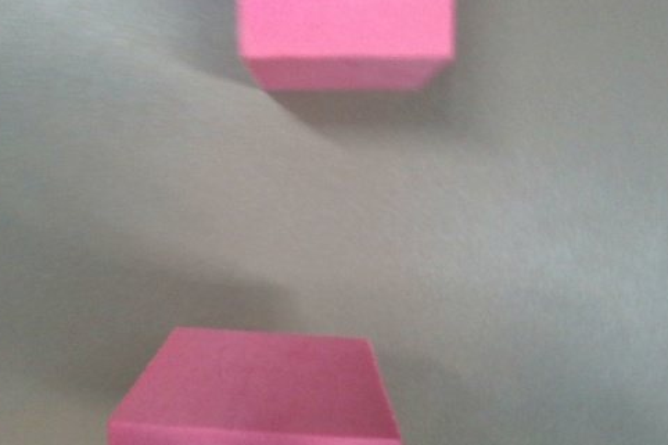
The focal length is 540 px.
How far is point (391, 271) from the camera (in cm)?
21.8
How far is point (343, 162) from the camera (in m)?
0.212
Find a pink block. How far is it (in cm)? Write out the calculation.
Pixel: (347, 2)
Edges: (237, 6), (453, 6)
Size in pixels = 453 - 237 = 216 px
Physical size ~ 5.9 cm
Depth = focal length * physical size / size in pixels = 540 * 5.9 / 216 = 14.8 cm
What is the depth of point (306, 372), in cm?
14.1
